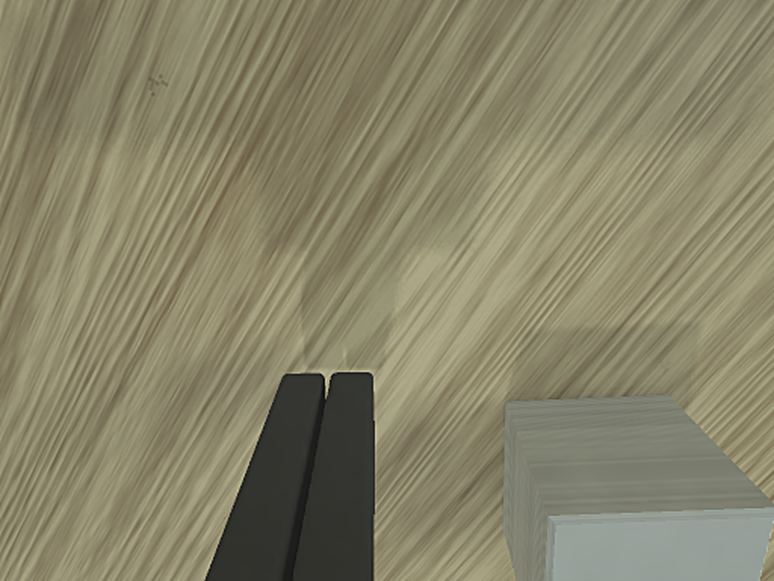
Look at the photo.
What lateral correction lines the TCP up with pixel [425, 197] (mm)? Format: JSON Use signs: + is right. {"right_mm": 18}
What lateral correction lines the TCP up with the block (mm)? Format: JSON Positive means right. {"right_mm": 50}
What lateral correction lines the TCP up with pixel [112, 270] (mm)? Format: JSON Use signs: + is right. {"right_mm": -45}
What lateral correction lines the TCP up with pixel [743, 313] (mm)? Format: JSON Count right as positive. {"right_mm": 85}
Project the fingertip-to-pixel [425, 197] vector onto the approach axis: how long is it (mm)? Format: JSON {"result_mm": 15}
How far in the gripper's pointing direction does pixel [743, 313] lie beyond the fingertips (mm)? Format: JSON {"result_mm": 14}
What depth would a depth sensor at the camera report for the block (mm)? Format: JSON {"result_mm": 83}
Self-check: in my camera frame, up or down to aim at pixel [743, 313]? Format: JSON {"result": "up"}
